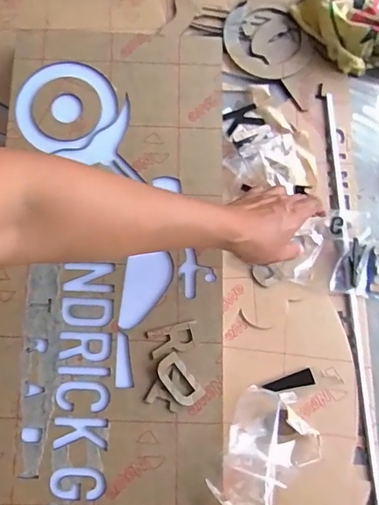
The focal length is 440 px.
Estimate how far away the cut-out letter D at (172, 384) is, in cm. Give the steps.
Edge pixels: (162, 358), (195, 402)
Actual span ~ 6.9 cm
Apparent span = sqrt((195 - 162)**2 + (402 - 358)**2) = 55 px
Depth = focal length * actual span / apparent span = 440 * 6.9 / 55 = 55.2 cm
